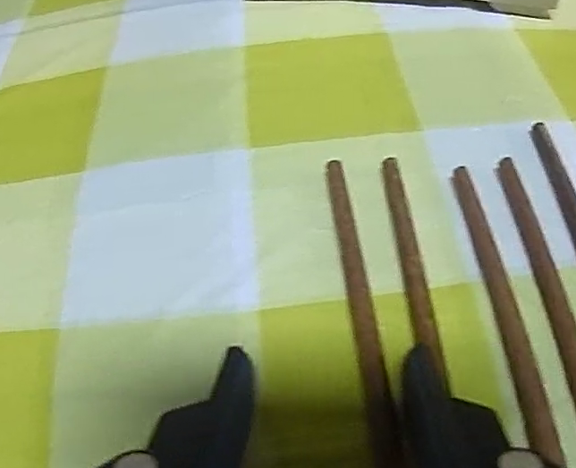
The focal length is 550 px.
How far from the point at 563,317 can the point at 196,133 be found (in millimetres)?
129

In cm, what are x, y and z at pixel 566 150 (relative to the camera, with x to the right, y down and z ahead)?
(9.4, -2.8, 16.8)

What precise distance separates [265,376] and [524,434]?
0.214ft

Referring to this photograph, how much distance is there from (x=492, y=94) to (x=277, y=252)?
100 mm

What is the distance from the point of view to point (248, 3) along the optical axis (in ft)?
0.753

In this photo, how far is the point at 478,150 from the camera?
0.170 metres

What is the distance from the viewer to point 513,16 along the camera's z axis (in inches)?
8.47

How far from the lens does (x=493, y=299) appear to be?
139 mm

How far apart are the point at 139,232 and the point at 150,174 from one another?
23 millimetres

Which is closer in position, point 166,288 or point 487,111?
point 166,288

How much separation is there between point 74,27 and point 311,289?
0.582ft

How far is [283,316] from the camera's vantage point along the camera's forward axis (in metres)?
0.142

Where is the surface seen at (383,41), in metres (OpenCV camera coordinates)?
(0.037, -0.076, 0.207)

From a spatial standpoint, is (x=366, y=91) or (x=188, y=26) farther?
(x=188, y=26)

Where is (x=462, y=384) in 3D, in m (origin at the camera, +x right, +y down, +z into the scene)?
(0.042, 0.037, 0.127)

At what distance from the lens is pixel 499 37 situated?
0.207 m

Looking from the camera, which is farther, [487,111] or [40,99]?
[40,99]

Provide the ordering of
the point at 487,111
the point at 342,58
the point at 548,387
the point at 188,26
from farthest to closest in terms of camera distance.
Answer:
the point at 188,26 → the point at 342,58 → the point at 487,111 → the point at 548,387

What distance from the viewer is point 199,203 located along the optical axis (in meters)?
0.166

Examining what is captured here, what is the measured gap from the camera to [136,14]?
9.17 inches

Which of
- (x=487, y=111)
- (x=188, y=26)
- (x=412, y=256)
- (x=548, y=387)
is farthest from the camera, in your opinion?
(x=188, y=26)

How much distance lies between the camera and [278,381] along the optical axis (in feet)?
0.433
